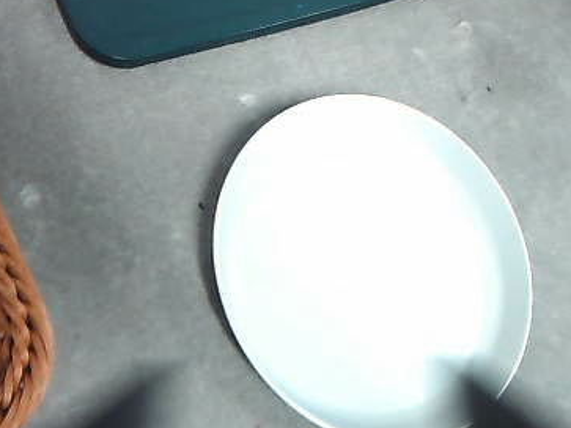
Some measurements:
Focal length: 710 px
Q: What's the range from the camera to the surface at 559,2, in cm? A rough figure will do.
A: Approximately 52 cm.
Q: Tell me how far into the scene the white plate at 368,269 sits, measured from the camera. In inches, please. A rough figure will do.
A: Approximately 15 in.
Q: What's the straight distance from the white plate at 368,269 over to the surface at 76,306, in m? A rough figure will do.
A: Approximately 0.15 m.
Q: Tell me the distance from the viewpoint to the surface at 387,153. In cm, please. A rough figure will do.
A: Approximately 41 cm.
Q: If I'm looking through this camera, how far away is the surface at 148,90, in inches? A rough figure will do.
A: Approximately 15 in.
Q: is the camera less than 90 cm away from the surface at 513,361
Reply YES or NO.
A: YES.
